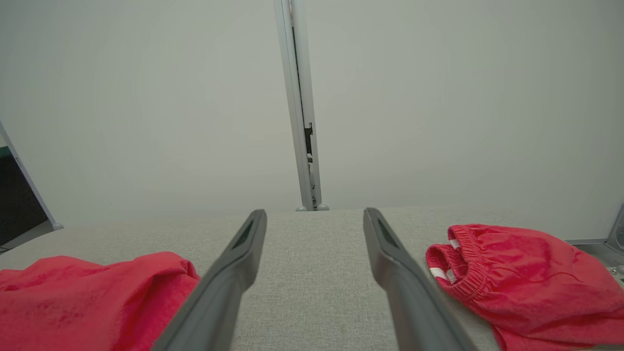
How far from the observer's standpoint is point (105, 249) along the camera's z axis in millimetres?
414

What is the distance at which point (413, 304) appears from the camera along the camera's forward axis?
0.063 m

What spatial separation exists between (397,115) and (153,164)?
2.483 ft

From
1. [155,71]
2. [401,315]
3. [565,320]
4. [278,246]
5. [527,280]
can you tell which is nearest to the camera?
[401,315]

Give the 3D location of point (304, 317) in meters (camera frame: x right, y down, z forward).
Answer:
(-0.007, 0.145, 0.245)

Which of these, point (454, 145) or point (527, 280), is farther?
point (454, 145)

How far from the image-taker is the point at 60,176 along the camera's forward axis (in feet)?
2.598

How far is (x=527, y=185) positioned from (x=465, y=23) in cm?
49.7

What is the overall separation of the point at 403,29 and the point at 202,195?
0.756 metres

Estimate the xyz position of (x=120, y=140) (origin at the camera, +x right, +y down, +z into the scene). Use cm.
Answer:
(-59.4, -11.0, 73.7)

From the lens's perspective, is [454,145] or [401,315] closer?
[401,315]

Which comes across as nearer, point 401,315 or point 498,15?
point 401,315

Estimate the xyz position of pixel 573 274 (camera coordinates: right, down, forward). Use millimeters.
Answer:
(229, 86, 199)

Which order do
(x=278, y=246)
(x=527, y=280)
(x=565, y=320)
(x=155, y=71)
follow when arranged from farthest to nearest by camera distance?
(x=155, y=71)
(x=278, y=246)
(x=527, y=280)
(x=565, y=320)

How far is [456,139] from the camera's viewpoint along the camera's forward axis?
0.672 meters

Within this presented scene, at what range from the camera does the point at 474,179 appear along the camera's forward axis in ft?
2.328

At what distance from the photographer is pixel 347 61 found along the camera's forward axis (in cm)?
62.9

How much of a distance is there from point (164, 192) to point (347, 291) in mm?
749

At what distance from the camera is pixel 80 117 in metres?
0.715

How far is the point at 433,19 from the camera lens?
0.575 metres

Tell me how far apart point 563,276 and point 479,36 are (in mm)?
609

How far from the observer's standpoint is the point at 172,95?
0.682 m

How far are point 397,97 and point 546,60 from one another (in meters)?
0.375
